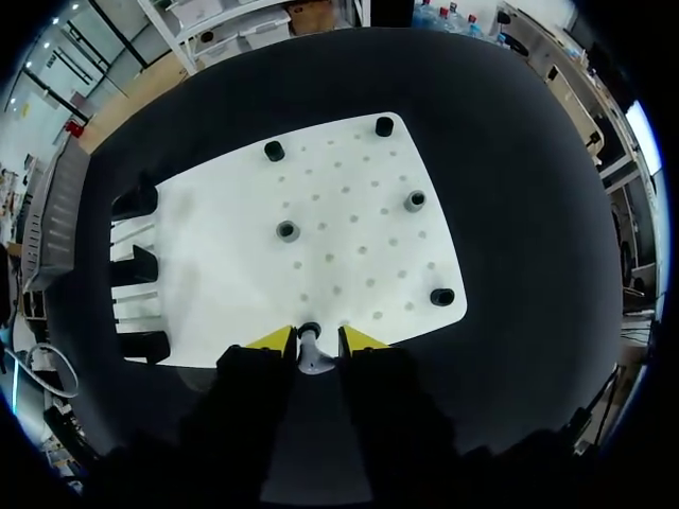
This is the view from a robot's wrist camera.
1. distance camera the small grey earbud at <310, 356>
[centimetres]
8.8 cm
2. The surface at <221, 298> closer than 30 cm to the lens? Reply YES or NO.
YES
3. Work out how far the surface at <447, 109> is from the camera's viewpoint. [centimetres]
15.2 cm
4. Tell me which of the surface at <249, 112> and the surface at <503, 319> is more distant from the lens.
The surface at <249, 112>
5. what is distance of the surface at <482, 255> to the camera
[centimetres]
12.9 cm
